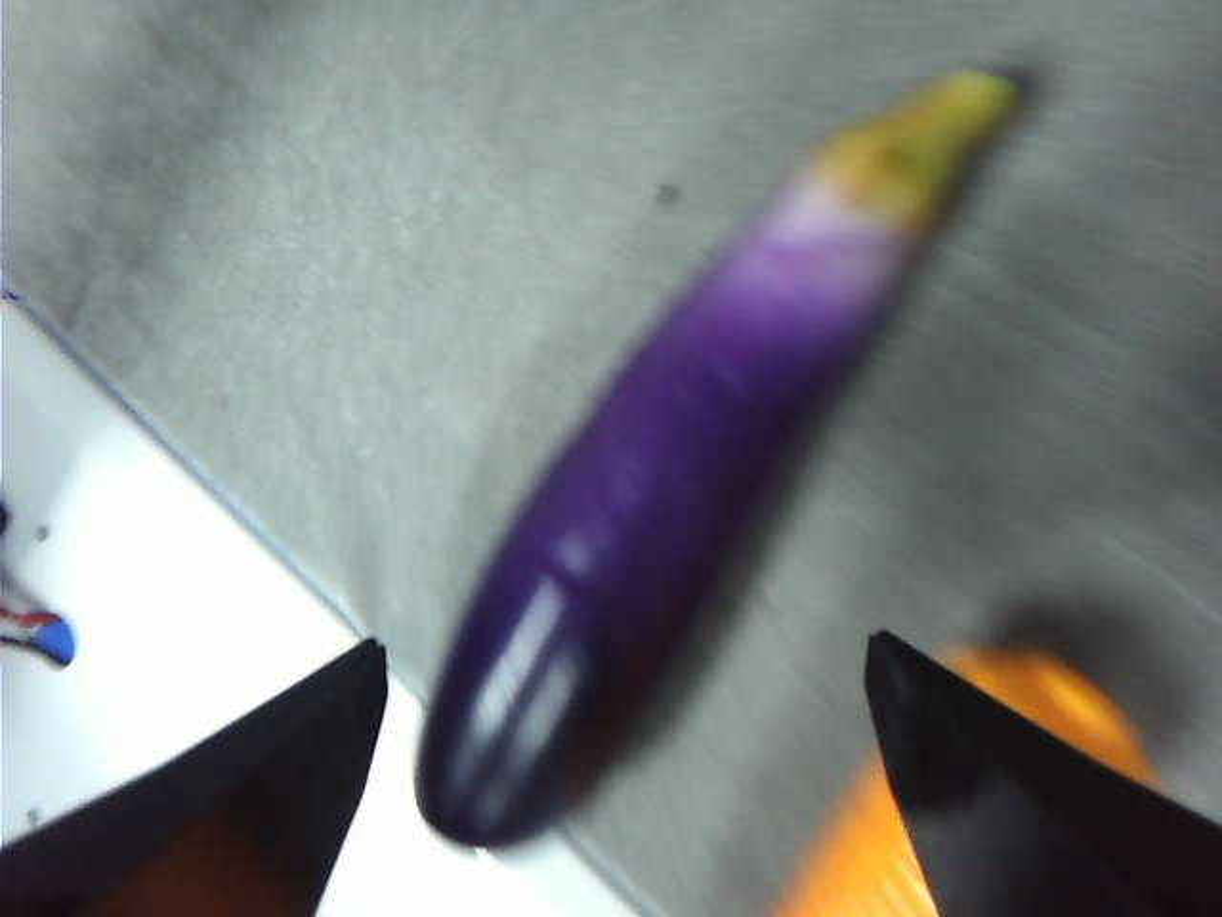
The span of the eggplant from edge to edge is four centimetres.
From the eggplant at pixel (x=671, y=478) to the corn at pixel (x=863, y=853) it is eight centimetres.
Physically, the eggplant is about nineteen centimetres in length.
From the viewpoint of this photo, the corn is sixteen centimetres away.
